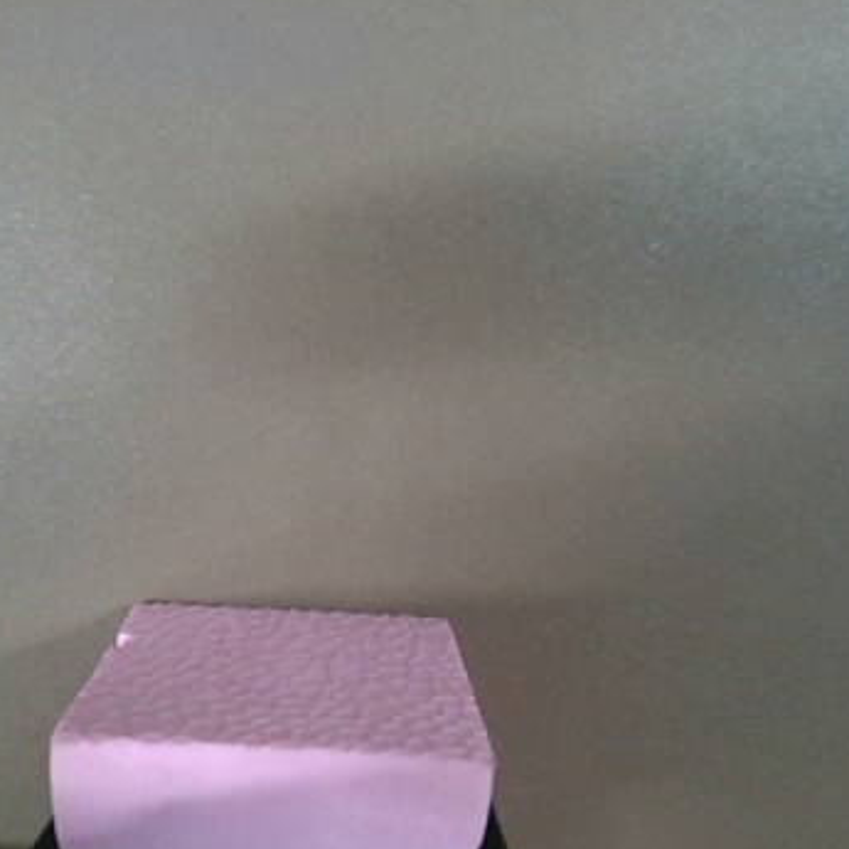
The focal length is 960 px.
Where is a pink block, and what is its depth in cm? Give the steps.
Pixel: (271, 776)
Endpoints: (62, 846), (476, 846)
Size in pixels = 476 - 62 = 414 px
Actual size ≈ 5.7 cm
Distance = focal length · actual size / size in pixels = 960 · 5.7 / 414 = 13.2 cm
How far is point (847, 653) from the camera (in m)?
0.181
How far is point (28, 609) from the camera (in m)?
0.178
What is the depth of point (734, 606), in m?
0.179
